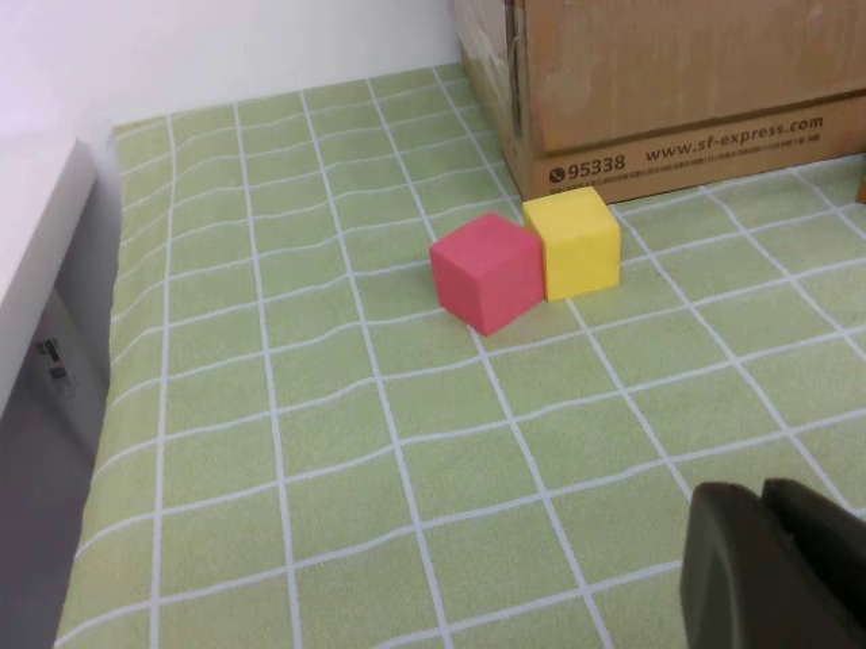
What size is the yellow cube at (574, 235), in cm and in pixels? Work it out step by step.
Real span ≈ 5.1 cm
Opposite edges: (563, 192), (589, 291)
Span in pixels = √((589 - 563)² + (291 - 192)²) = 102 px
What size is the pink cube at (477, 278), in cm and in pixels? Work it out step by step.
Real span ≈ 6.0 cm
Opposite edges: (440, 302), (540, 240)
Span in pixels = √((540 - 440)² + (302 - 240)²) = 118 px
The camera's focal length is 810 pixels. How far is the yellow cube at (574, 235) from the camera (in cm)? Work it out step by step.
Distance = focal length · real span / span in pixels = 810 · 5.1 / 102 = 40.5 cm
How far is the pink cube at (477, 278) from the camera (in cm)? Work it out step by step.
Distance = focal length · real span / span in pixels = 810 · 6.0 / 118 = 41.2 cm
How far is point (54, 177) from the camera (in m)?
0.59
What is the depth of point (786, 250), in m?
0.42
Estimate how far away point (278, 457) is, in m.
0.35
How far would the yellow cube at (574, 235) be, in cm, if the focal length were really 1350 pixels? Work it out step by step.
Distance = focal length · real span / span in pixels = 1350 · 5.1 / 102 = 67.5 cm
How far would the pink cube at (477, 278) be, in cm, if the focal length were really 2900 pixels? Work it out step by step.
Distance = focal length · real span / span in pixels = 2900 · 6.0 / 118 = 147.5 cm
